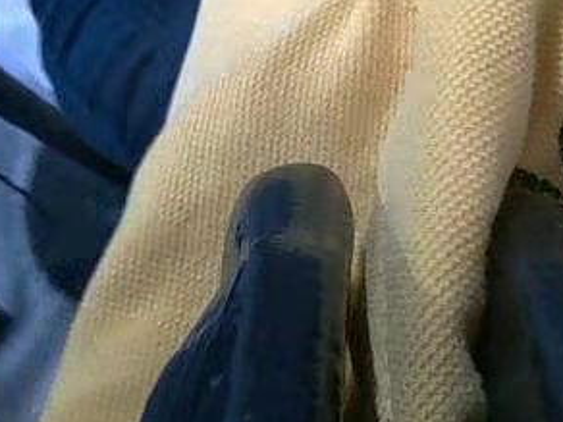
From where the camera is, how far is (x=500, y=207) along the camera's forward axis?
0.077 m

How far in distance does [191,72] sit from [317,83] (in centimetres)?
2.5

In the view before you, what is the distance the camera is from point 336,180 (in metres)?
0.084

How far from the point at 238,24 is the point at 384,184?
1.99 inches

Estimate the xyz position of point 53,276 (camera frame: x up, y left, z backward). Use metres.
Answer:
(-0.075, 0.265, -0.943)

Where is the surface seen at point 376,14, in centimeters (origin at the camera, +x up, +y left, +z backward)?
(2.8, -1.3, -10.9)

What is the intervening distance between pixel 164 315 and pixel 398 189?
4.3cm

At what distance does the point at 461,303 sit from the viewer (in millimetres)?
72

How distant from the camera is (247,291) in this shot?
2.61 inches

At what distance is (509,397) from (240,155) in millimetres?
57

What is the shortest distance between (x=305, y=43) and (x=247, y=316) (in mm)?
58

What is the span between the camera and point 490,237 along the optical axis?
7.5 centimetres

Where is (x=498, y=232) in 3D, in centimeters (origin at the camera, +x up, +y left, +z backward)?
(-0.2, -2.1, -7.5)

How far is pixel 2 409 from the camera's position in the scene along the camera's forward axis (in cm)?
93.1

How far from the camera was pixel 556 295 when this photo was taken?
0.212 ft

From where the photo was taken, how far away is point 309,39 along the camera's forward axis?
0.368ft

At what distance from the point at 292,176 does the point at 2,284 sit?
96.4cm

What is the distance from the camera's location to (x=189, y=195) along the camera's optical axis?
0.112 metres
